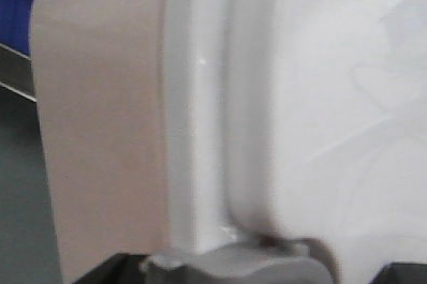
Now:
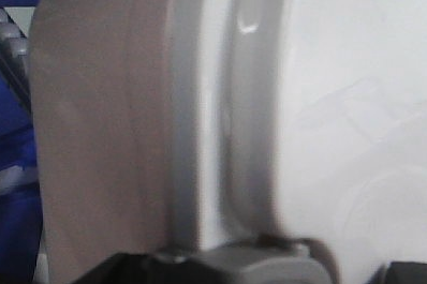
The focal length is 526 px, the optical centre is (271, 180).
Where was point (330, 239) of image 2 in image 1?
[331, 238]
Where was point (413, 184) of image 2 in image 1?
[415, 181]
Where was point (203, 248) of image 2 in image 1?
[200, 250]
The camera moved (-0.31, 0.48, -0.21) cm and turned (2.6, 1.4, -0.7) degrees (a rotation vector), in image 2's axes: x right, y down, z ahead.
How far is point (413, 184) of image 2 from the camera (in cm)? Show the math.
Match in image 1: (415, 181)
Lens distortion: small
Corrected for the turn = (415, 181) rotated by (-2.6, -1.4, 0.7) degrees = (401, 206)
Parallax in y = 206 - 184 = 22 px
Pixels from centre = 206 - 180 = 26 px
Depth = (focal length × move down - pixels from centre × move ahead) / parallax = (526 × 0.48 - 26 × (-0.21)) / 22 = (252.48 - (-5.46)) / 22 = 257.94 / 22 = 11.7 cm
